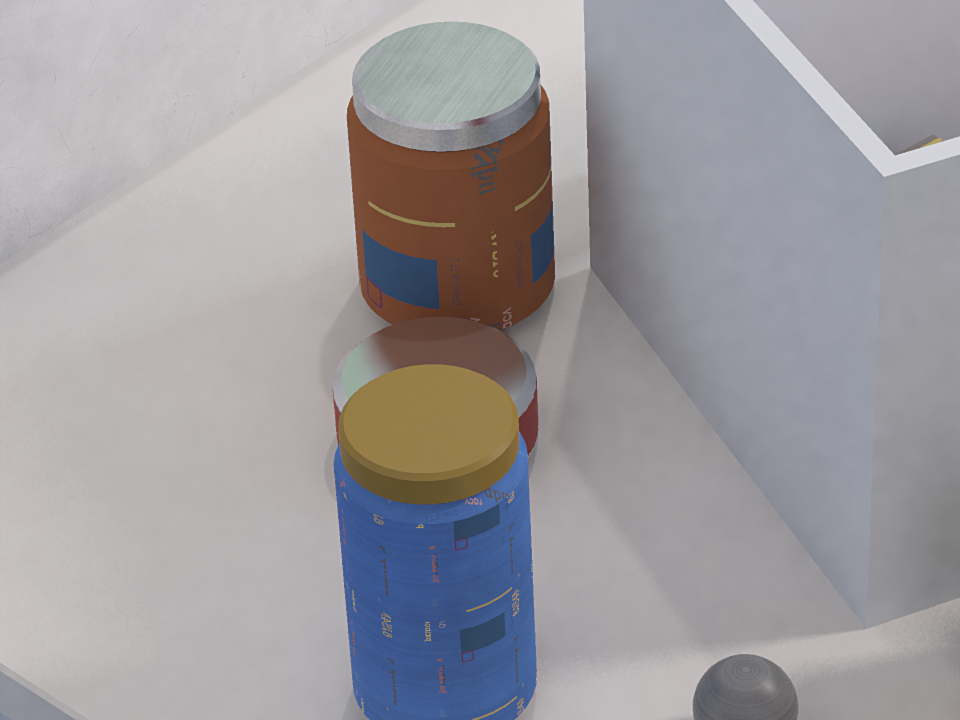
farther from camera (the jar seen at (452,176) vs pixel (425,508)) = The jar seen at (452,176).
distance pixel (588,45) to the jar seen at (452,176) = 0.08 m.
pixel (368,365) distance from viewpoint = 1.47 m.
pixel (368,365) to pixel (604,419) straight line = 0.10 m.
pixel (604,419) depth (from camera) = 1.49 m.
